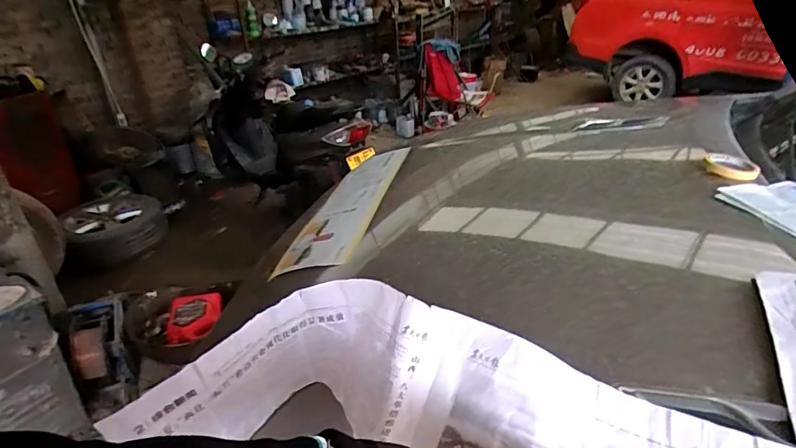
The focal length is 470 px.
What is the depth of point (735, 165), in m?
0.876
